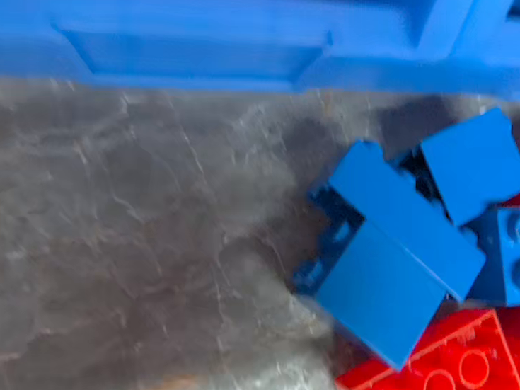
Query: Would the right arm have the shorter reach to the small blue plastic brick located at x=366, y=187, if arms stood at the photo's left and right edges?
Result: Yes.
Query: If the blue lego located at x=366, y=282 is the target, which direction of camera turn would correct the aim, right or left?
Result: Right.
Query: Looking at a transparency of this image from its reverse side, is the blue lego located at x=366, y=282 to the left or right?
Result: Left.
Query: Treating the image as a 2D array with row 0 at the bottom, is the blue lego located at x=366, y=282 in a higher-numbered row than the small blue plastic brick located at x=366, y=187?
Result: No.
